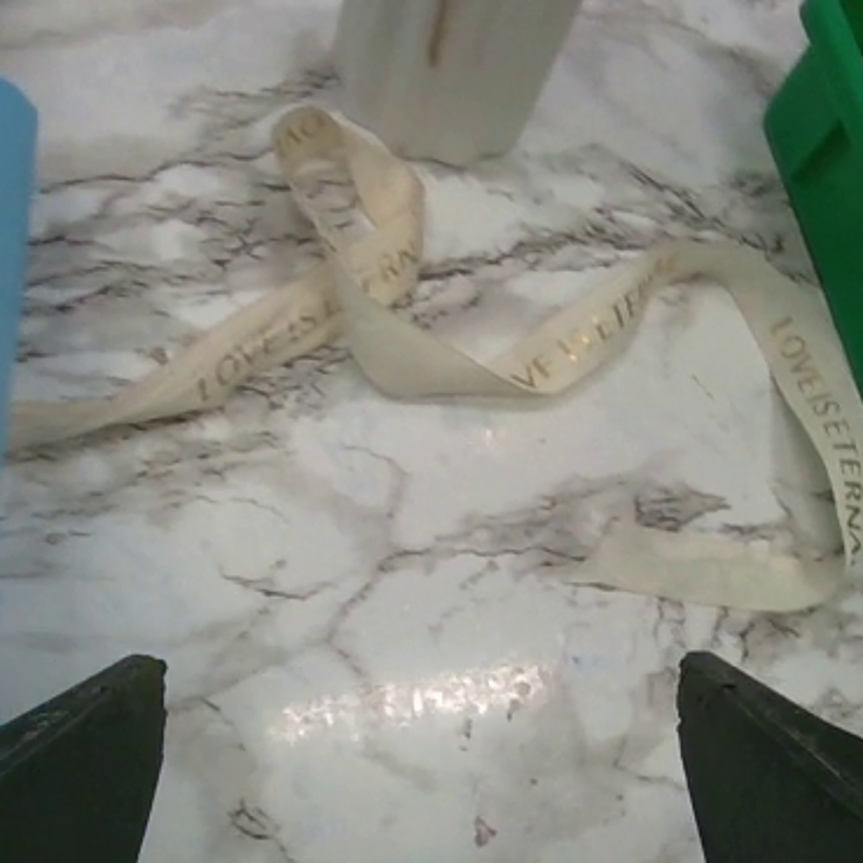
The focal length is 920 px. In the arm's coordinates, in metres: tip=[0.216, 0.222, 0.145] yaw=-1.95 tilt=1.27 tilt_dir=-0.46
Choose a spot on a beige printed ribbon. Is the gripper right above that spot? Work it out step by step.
Beige printed ribbon: at (712, 567)
Going straight down, the gripper lands at: (326, 794)
Gap right in the image ≈ 0.136 m
Gap up in the image ≈ 0.083 m
Image right, in the arm's axes = (cos(yaw), sin(yaw)) = (cos(-1.95), sin(-1.95)) = (-0.370, -0.929)
Image up, in the arm's axes = (-sin(yaw), cos(yaw)) = (0.929, -0.370)
Move = gap right × image right + gap up × image up = 0.136 × (-0.370, -0.929) + 0.083 × (0.929, -0.370) = (0.027, -0.157) m
Target = tip + move = (0.216, 0.222) + (0.027, -0.157) = (0.243, 0.065) m
Distance to move = √(0.027² + (-0.157)²) = 0.159 m
Lined up (within 0.02 m)? 0.159 ≥ 0.02, so no
